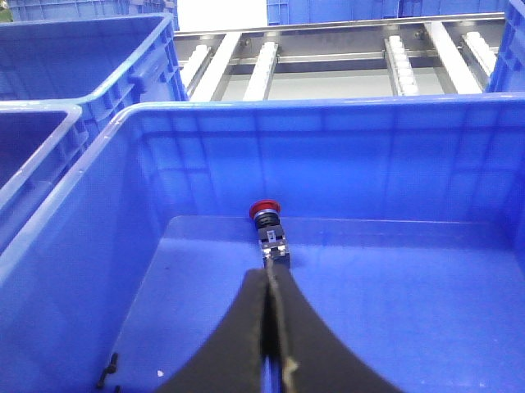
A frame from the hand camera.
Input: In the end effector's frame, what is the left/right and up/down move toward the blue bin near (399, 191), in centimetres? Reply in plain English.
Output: The gripper should go 15.2 cm to the right and 9.5 cm down.
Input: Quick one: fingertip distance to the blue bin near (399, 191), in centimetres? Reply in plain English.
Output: Roughly 37.5 cm.
